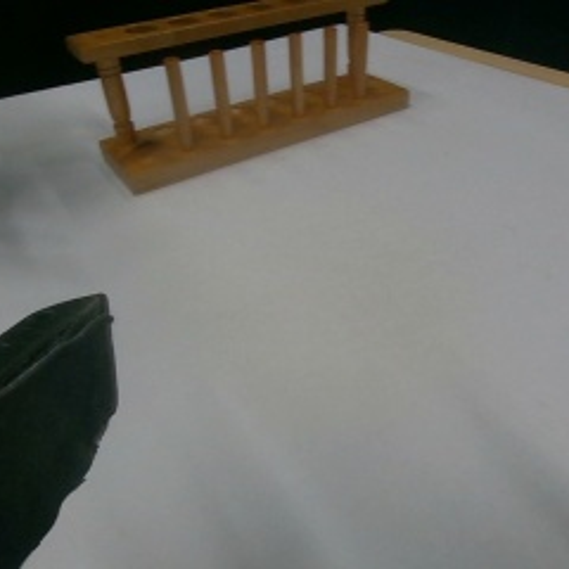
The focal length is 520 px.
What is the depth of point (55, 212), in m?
0.320
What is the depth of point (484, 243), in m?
0.279
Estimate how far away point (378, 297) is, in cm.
24.8
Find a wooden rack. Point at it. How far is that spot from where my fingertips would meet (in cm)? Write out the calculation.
Where the fingertips would meet: at (352, 314), depth ≈ 11.2 cm
Wooden rack: at (157, 155), depth ≈ 34.5 cm
Ahead = object depth - fingertip depth = 34.5 - 11.2 = 23.3 cm
Right of the fingertips ≈ -11.2 cm
Down from the fingertips ≈ -9.3 cm
Straight-line distance = √(ahead² + right² + down²) = √(23.3² + (-11.2)² + (-9.3)²) = 27.5 cm
